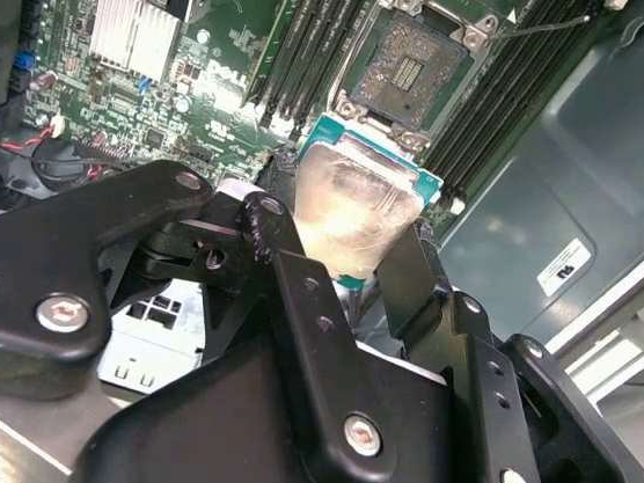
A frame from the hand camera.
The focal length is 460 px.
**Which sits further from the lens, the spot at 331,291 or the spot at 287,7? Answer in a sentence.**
The spot at 287,7 lies farther out.

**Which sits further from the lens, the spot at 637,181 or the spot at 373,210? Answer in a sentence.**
The spot at 637,181 lies farther out.

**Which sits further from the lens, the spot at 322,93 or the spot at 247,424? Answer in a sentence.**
The spot at 322,93 lies farther out.

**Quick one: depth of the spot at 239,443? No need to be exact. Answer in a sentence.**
It's about 60 millimeters away.

